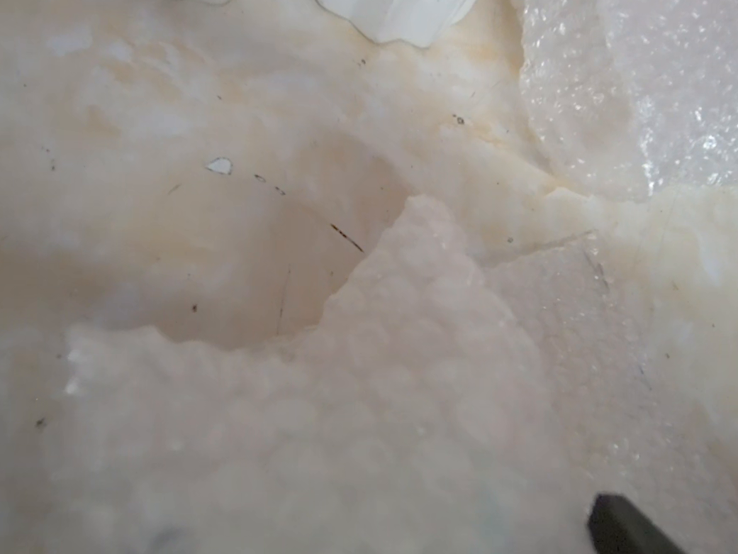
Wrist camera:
(1) Am I, at my fingertips, closer than 36 cm to the bubble wrap at (x=710, y=37)?
Solution: Yes.
